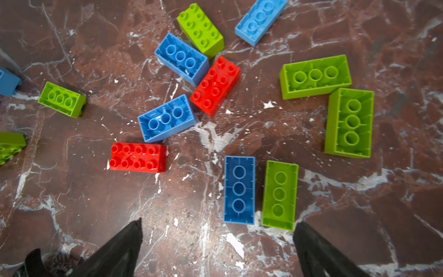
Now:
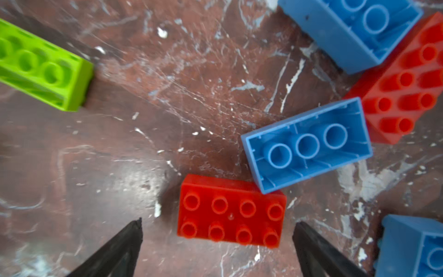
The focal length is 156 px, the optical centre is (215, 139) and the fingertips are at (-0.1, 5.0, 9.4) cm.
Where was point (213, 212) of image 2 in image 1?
[123, 153]
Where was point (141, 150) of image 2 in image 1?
[103, 134]
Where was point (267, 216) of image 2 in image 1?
[147, 153]
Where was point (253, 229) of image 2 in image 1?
[141, 160]
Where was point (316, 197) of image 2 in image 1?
[190, 152]
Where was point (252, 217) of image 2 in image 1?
[140, 154]
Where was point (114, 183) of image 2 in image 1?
[89, 152]
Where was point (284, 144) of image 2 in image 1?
[155, 118]
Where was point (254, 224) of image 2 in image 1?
[141, 157]
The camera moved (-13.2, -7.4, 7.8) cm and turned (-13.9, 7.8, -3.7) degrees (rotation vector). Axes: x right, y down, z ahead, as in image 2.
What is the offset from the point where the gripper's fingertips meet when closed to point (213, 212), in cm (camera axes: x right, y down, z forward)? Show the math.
Match in image 1: (123, 153)
Lens distortion: small
Corrected for the turn = (123, 153) rotated by (13.9, -7.8, 3.7) degrees = (91, 107)
Disparity in x = 91 - 213 = -122 px
Pixels from centre = 91 - 215 = -124 px
Depth = (focal length × move right - pixels from centre × move ahead) / disparity = (156 × (-13.2) - (-124) × 7.8) / (-122) = (-2059.2 - (-967.2)) / (-122) = -1092 / (-122) = 9.0 cm
Right of the camera ≈ -0.1 cm
Down from the camera ≈ 3.9 cm
Offset = (right, down, depth) - fingertips = (-0.1, 3.9, 9.0) - (-0.1, 5.0, 9.4) = (0.0, -1.1, -0.4) cm
Is that point where the fingertips would close? maybe
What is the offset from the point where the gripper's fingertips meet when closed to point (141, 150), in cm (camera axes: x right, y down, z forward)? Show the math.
Match in image 1: (103, 134)
Lens distortion: small
Corrected for the turn = (103, 134) rotated by (13.9, -7.8, 3.7) degrees = (62, 82)
Disparity in x = 62 - 141 = -79 px
Pixels from centre = 62 - 215 = -153 px
Depth = (focal length × move right - pixels from centre × move ahead) / disparity = (156 × (-13.2) - (-153) × 7.8) / (-79) = (-2059.2 - (-1193.4)) / (-79) = -865.8 / (-79) = 11.0 cm
Right of the camera = (x - centre x) × depth / focal length = (141 - 215) × 11.0 / 156 = -5.2 cm
Down from the camera = (y - centre y) × depth / focal length = (150 - 139) × 11.0 / 156 = 0.8 cm
Offset = (right, down, depth) - fingertips = (-5.2, 0.8, 11.0) - (-0.1, 5.0, 9.4) = (-5.1, -4.2, 1.6) cm
Is that point where the fingertips would close? no
